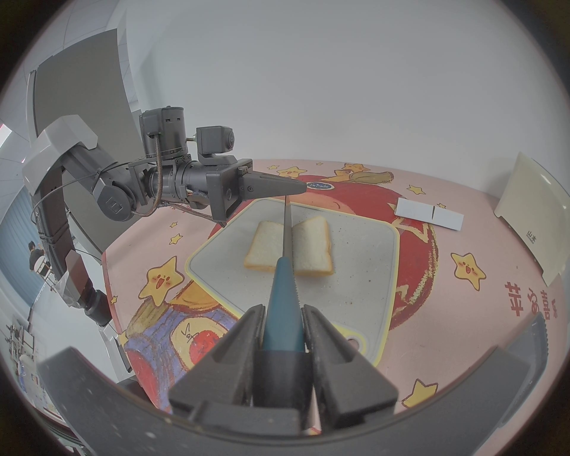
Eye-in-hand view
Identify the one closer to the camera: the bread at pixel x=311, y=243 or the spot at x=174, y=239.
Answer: The bread at pixel x=311, y=243
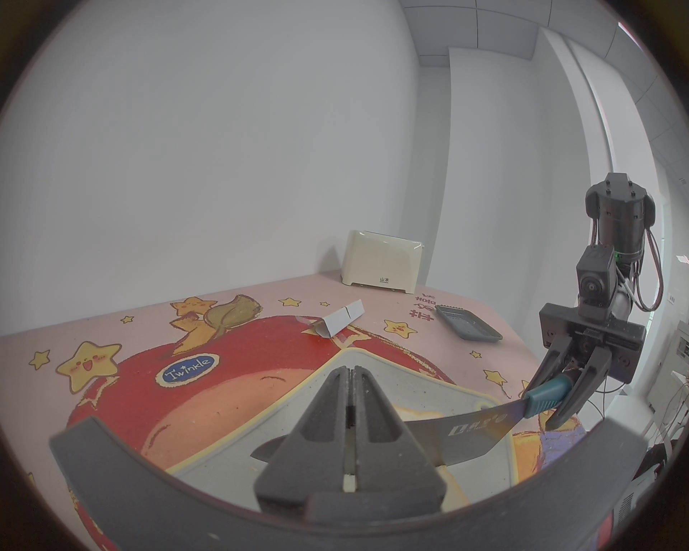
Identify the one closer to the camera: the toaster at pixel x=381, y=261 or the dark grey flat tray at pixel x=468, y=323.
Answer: The dark grey flat tray
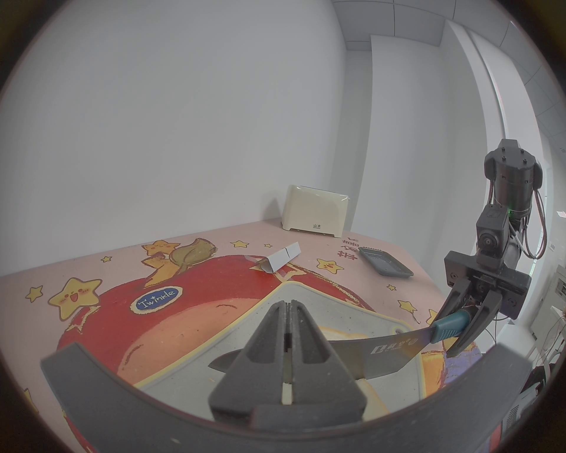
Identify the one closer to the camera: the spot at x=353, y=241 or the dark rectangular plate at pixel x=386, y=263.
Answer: The dark rectangular plate at pixel x=386, y=263
